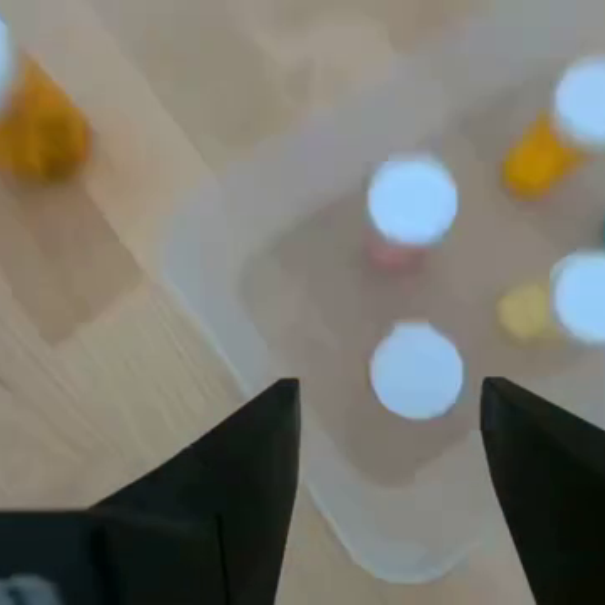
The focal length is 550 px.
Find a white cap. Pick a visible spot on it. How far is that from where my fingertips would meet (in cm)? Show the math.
Where the fingertips would meet: pixel (390, 398), depth ≈ 10.9 cm
White cap: pixel (419, 368), depth ≈ 15.2 cm
Ahead = object depth − fingertip depth = 15.2 − 10.9 = 4.3 cm
Right of the fingertips ≈ 1.2 cm
Down from the fingertips ≈ -0.1 cm
Distance = √(ahead² + right² + down²) = √(4.3² + 1.2² + (-0.1)²) = 4.5 cm
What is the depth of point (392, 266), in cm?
21.4
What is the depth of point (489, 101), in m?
0.223
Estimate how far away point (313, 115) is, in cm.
22.3
